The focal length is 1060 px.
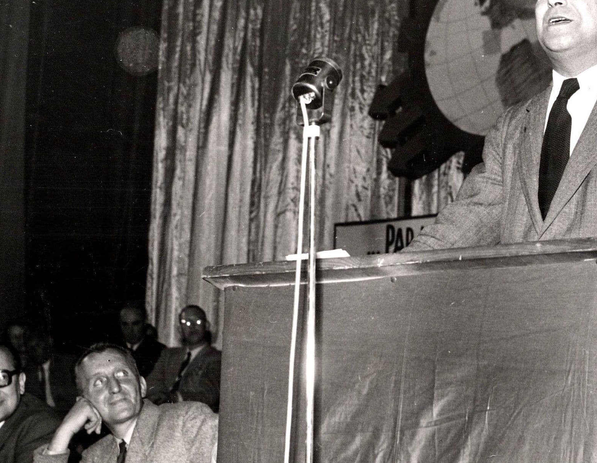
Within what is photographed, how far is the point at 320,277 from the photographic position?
183 centimetres

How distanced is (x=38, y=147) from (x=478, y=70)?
301cm

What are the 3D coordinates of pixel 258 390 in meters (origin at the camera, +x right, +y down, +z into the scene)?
(-0.07, 0.28, 1.87)

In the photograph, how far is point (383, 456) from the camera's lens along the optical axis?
1.70 metres

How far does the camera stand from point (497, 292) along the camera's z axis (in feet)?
5.34

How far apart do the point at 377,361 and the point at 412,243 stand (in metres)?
0.63

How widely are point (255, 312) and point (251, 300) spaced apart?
3 cm

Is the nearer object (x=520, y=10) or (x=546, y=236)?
(x=546, y=236)

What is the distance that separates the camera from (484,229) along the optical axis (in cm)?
236

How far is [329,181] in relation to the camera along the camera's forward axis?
6.81 m

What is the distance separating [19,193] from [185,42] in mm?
1574

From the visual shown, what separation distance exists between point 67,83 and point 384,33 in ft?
6.85

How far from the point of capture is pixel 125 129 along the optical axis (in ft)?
24.3

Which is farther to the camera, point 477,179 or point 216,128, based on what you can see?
point 216,128

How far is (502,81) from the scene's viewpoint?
5.78m

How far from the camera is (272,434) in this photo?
1831 millimetres

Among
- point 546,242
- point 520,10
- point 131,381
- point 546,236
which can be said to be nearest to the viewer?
point 546,242

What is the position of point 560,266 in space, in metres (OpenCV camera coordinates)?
(0.39, 0.05, 1.55)

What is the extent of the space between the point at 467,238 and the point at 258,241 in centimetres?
493

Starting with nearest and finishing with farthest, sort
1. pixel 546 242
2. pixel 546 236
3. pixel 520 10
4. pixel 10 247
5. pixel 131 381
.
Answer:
pixel 546 242, pixel 546 236, pixel 131 381, pixel 520 10, pixel 10 247

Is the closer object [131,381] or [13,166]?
[131,381]

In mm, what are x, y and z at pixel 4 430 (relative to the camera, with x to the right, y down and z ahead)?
(-1106, 747, 4102)

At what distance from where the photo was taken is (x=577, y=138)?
2164 millimetres
